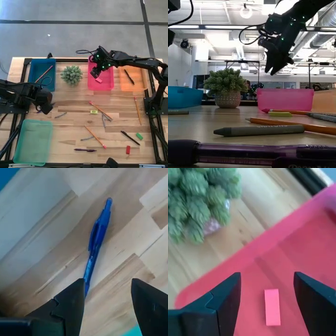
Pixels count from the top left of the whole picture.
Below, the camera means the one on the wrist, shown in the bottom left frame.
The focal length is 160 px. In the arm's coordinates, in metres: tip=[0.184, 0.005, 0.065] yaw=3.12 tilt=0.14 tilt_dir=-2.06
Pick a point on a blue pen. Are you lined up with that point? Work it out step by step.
Blue pen: at (96, 237)
Going straight down, the gripper lands at: (100, 259)
Error right in the image ~ -0.005 m
Error up in the image ~ 0.026 m
Image right, in the arm's axes = (cos(yaw), sin(yaw)) = (cos(3.12), sin(3.12)) = (-1.000, 0.022)
Image up, in the arm's axes = (-sin(yaw), cos(yaw)) = (-0.022, -1.000)
Move = error right * image right + error up * image up = -0.005 * (-1.000, 0.022) + 0.026 * (-0.022, -1.000) = (0.004, -0.026) m
Goal = tip + move = (0.184, 0.005) + (0.004, -0.026) = (0.188, -0.021) m
Distance to move = sqrt(0.004**2 + (-0.026)**2) = 0.026 m
Lined up (within 0.02 m)? 0.026 >= 0.02, so no
